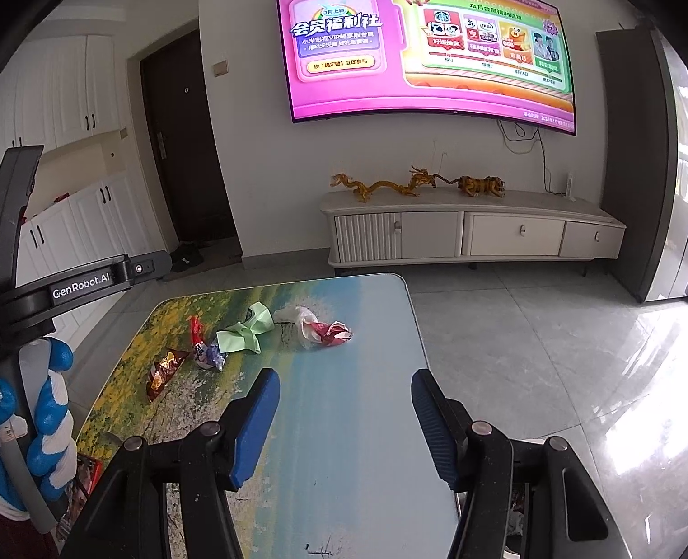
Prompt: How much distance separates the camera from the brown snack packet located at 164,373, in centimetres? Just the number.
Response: 35.5

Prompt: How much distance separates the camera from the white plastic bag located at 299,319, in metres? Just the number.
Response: 0.417

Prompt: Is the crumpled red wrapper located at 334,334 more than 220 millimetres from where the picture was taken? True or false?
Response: True.

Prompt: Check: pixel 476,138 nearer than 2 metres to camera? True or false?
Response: True.

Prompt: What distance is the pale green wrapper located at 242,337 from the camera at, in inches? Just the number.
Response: 15.9

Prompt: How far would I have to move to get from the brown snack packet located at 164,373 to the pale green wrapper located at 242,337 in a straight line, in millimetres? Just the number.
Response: 148

